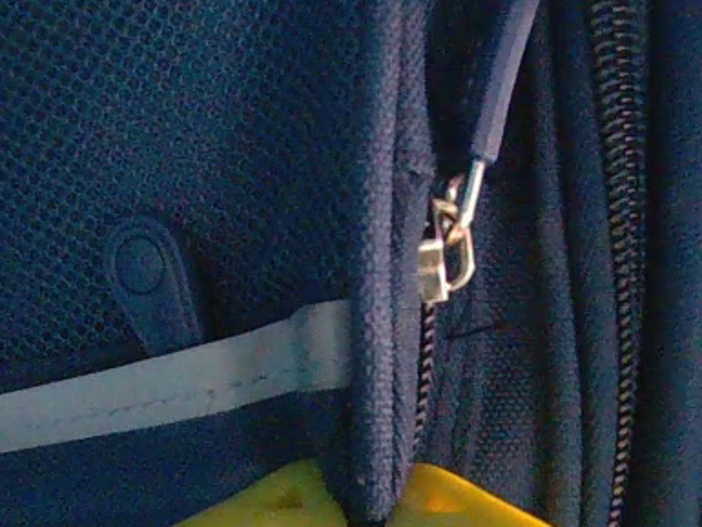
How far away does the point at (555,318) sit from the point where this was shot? 106 millimetres.
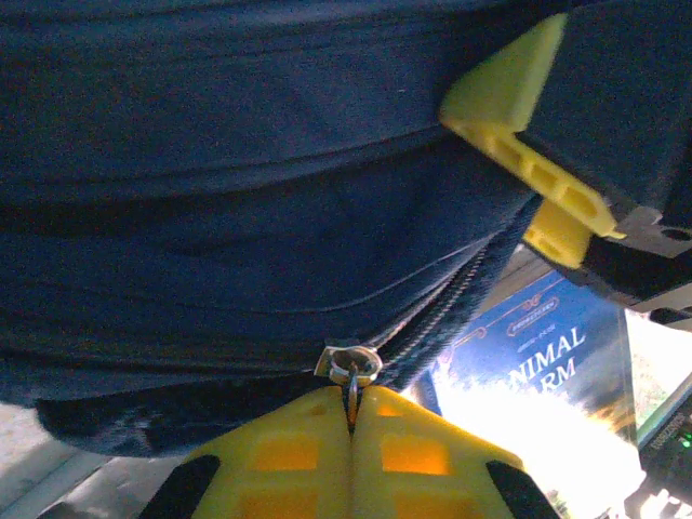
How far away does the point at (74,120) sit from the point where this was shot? 105 millimetres.
